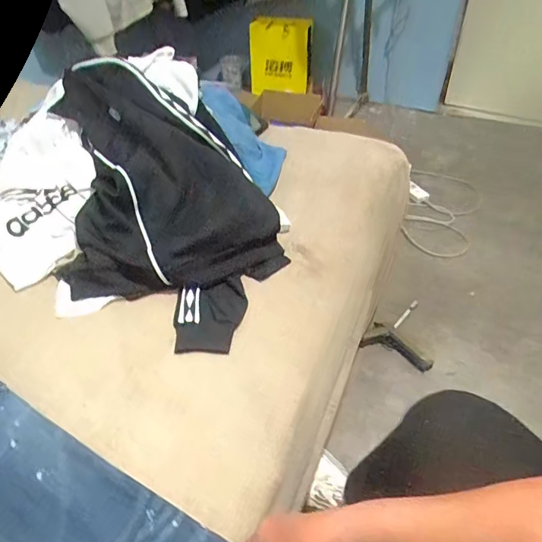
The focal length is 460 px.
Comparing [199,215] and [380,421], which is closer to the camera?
[199,215]

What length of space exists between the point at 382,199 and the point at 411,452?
544mm

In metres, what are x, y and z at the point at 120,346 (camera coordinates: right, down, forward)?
(-0.224, 0.112, 0.685)

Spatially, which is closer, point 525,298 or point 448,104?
point 525,298

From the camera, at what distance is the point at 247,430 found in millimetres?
591

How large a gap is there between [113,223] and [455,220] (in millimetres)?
888

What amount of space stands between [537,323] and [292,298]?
62.4 cm

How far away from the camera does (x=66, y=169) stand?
0.860 m

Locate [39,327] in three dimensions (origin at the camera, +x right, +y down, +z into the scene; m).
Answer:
(-0.359, 0.088, 0.715)

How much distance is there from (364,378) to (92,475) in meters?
0.654

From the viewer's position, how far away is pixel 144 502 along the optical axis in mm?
490

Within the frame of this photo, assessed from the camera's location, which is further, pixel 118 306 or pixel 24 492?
pixel 118 306

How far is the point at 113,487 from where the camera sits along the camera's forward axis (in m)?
0.500

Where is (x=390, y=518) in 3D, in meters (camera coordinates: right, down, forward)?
(0.101, 0.209, 0.389)

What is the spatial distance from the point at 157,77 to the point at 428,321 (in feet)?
2.592

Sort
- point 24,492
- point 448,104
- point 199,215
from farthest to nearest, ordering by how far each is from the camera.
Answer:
point 448,104 → point 199,215 → point 24,492

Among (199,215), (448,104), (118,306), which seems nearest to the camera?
(118,306)

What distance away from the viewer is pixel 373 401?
39.36 inches

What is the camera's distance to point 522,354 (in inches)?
40.28

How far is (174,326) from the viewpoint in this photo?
697 mm

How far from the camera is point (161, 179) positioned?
82.2 cm

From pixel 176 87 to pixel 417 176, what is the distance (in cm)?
73.6

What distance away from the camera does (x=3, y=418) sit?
54.6 cm
